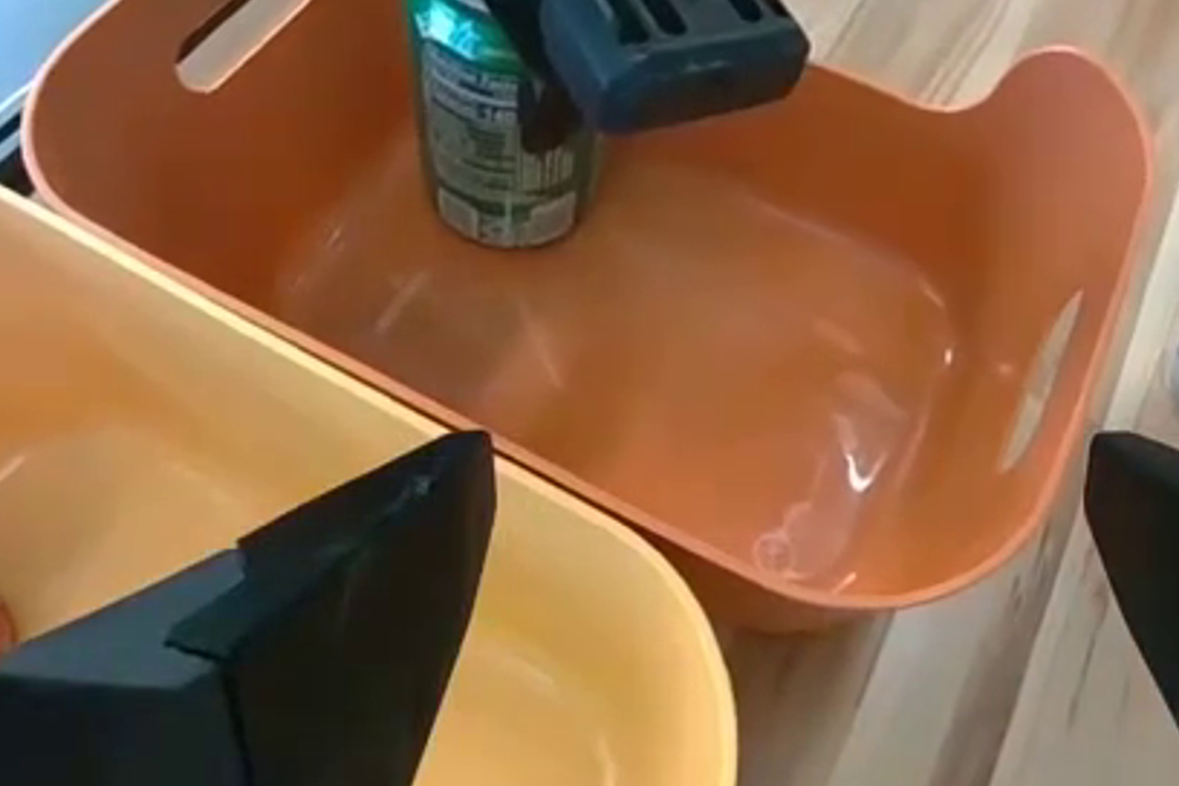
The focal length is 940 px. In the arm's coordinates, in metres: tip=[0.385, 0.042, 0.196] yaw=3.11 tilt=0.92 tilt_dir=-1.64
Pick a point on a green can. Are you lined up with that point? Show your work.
Green can: at (489, 88)
Going straight down, the gripper lands at: (722, 741)
Gap right in the picture ≈ -0.075 m
Gap up in the picture ≈ 0.164 m
Picture right, in the arm's axes = (cos(yaw), sin(yaw)) = (cos(3.11), sin(3.11)) = (-1.000, 0.032)
Picture up, in the arm's axes = (-sin(yaw), cos(yaw)) = (-0.032, -1.000)
Move = gap right × picture right + gap up × picture up = -0.075 × (-1.000, 0.032) + 0.164 × (-0.032, -1.000) = (0.070, -0.166) m
New position = tip + move = (0.385, 0.042) + (0.070, -0.166) = (0.455, -0.124) m
Length of the move = √(0.070² + (-0.166)²) = 0.180 m
Lined up (within 0.02 m)? 0.180 ≥ 0.02, so no
